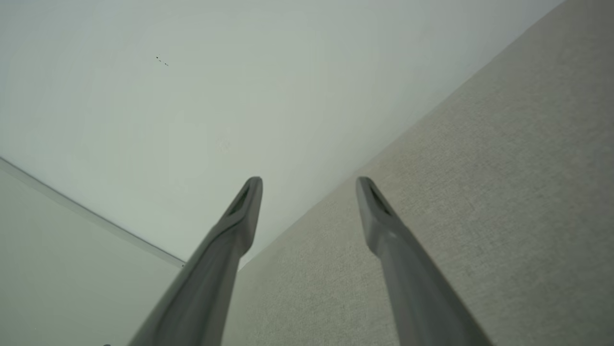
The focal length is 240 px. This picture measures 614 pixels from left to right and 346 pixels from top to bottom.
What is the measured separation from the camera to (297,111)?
61.7 cm

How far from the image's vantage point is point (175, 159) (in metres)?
0.75

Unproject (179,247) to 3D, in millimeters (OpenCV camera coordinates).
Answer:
(-540, 331, 991)

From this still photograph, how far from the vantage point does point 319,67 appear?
55.8 cm

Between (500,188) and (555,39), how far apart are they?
227mm

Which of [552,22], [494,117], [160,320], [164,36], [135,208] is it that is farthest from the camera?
[135,208]

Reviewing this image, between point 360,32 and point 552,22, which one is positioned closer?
point 552,22

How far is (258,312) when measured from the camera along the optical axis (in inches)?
16.54

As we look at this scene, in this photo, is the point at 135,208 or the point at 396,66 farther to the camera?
the point at 135,208

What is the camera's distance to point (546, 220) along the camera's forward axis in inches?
6.45

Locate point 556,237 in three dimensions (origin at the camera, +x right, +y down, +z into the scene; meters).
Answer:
(0.174, 0.047, 0.154)

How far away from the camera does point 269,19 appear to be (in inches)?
20.45

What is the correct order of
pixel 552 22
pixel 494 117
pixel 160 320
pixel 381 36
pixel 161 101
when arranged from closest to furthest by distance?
pixel 160 320, pixel 494 117, pixel 552 22, pixel 381 36, pixel 161 101

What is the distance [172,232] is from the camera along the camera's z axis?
3.087 feet

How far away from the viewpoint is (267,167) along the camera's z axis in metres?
0.72

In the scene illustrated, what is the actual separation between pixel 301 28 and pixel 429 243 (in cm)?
50.4

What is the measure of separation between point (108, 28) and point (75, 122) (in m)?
0.36

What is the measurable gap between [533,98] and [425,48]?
13.12 inches

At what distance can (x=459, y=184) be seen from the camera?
9.63 inches

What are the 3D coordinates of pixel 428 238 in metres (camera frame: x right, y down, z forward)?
(0.123, 0.069, 0.233)

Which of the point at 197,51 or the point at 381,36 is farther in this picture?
the point at 197,51

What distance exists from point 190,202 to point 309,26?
0.69 metres

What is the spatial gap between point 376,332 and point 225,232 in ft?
0.70
